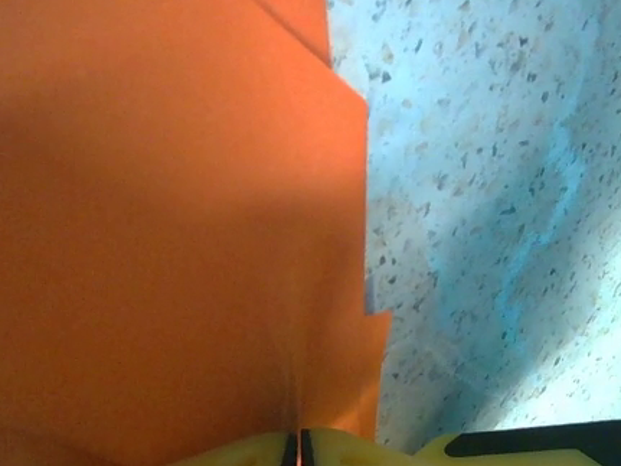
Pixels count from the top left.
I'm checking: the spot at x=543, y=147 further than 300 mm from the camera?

no

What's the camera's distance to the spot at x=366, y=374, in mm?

about 100 mm

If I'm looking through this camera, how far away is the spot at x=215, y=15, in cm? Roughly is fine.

about 6 cm

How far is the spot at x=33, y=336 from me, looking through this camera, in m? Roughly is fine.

about 0.06 m

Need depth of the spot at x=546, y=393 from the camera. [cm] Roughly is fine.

about 18 cm

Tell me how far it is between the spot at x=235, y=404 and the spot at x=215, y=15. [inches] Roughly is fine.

about 2 in

